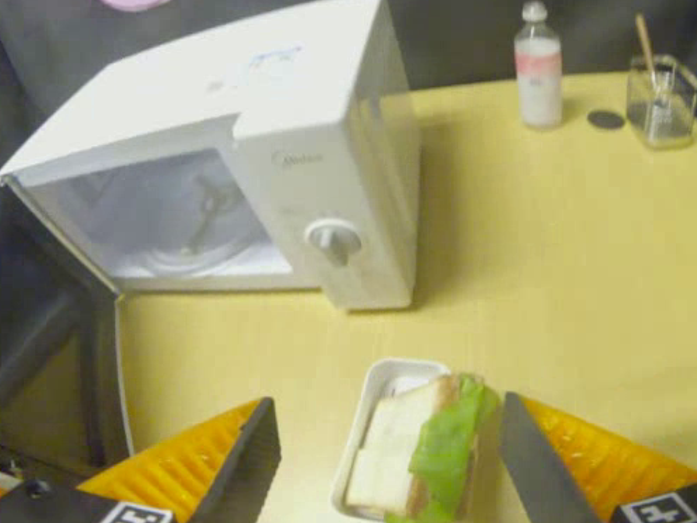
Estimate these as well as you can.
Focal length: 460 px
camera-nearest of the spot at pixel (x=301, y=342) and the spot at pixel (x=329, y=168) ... The spot at pixel (x=329, y=168).
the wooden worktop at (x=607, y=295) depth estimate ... 37 centimeters.
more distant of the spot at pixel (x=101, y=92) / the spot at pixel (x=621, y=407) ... The spot at pixel (x=101, y=92).
